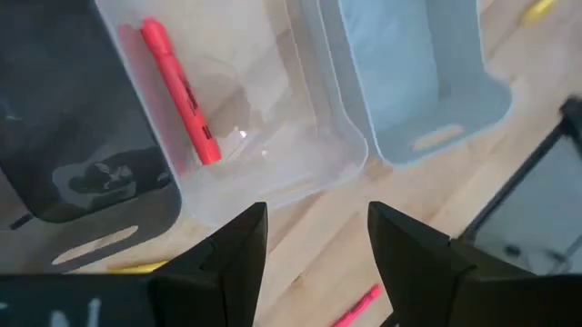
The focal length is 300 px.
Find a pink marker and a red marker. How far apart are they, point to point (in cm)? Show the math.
Pink marker: at (375, 292), depth ~ 36.4 cm
Red marker: at (155, 34), depth ~ 21.9 cm
Offset across the image ~ 32.7 cm
Depth offset = 36.4 - 21.9 = 14.5 cm
Straight-line distance = sqrt(offset across the image**2 + depth offset**2) = sqrt(32.7**2 + 14.5**2) = 35.8 cm
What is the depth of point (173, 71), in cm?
22.7
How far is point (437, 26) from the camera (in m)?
0.295
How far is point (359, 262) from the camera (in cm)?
35.1
